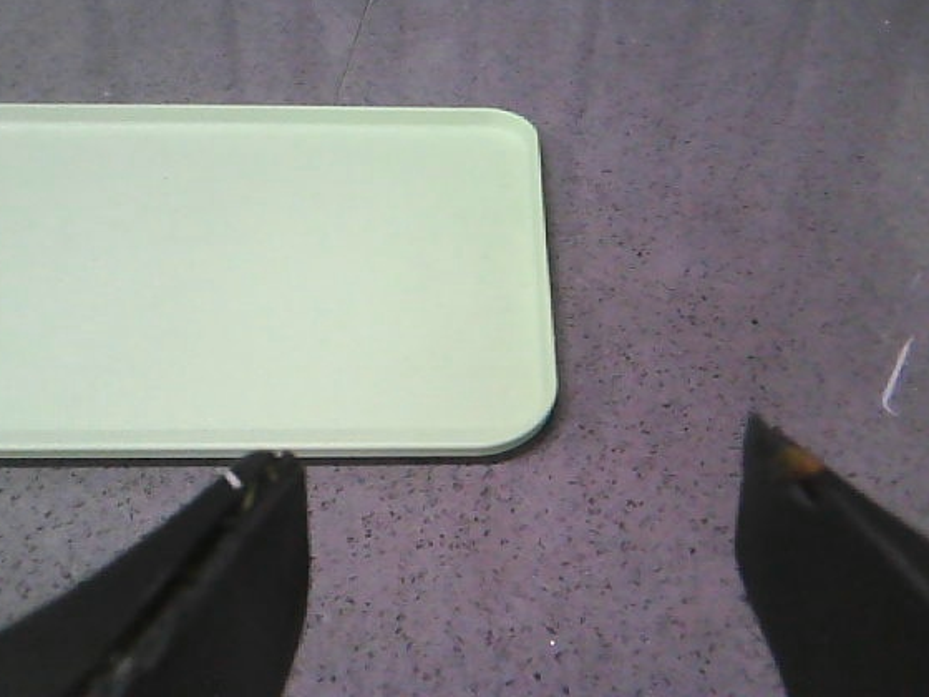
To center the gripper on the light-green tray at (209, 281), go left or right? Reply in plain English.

The light-green tray at (209, 281) lies to the gripper's left.

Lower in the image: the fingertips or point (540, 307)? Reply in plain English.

The fingertips are lower in the image.

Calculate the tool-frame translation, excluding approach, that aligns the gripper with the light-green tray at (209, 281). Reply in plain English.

In the gripper frame, pointing the fingers straight at the light-green tray at (209, 281) calls for a shift of 149 millimetres to the left and 72 millimetres down.

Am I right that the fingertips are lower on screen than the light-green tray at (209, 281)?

Yes.

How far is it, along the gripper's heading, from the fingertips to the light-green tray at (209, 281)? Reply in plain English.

Projected onto the approach axis, the distance from the fingertips to the light-green tray at (209, 281) comes to 280 millimetres.

